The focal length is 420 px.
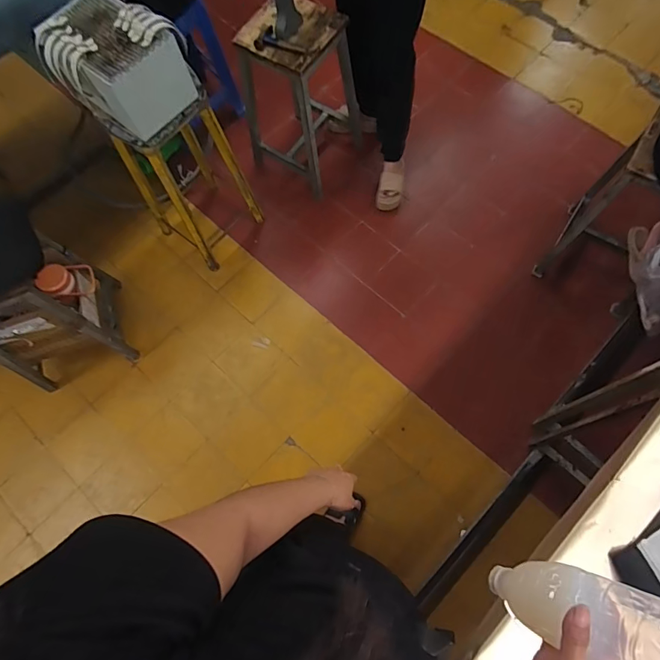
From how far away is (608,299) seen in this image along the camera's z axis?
147.4 centimetres

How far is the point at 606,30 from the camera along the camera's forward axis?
6.519 ft

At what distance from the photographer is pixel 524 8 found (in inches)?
80.26

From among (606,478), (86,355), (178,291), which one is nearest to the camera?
(606,478)

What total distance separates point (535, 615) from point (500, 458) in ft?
3.325

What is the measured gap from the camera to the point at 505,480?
1.240 metres

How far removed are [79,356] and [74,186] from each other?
2.337 feet

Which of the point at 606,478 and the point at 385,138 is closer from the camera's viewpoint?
the point at 606,478

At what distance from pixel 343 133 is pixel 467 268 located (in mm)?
797

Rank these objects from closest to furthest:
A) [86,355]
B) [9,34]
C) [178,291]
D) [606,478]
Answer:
[606,478] < [9,34] < [86,355] < [178,291]

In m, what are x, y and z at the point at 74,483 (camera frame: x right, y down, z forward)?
(-0.860, 0.523, 1.404)

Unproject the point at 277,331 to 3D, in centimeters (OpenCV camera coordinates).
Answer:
(-18.6, 1.3, 151.9)

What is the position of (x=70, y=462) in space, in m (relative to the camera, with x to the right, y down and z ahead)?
(-0.891, 0.462, 1.435)

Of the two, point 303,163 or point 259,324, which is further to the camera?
point 303,163

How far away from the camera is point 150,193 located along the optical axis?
157.8 cm

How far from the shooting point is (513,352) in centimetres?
146.8

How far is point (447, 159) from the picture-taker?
1806mm

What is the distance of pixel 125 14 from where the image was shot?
1093 millimetres

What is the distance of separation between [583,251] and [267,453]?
1.316m

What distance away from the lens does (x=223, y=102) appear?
1.859 meters

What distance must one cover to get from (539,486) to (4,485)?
1.767 meters

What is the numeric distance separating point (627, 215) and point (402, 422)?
1.319 metres

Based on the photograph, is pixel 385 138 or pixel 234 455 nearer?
pixel 234 455
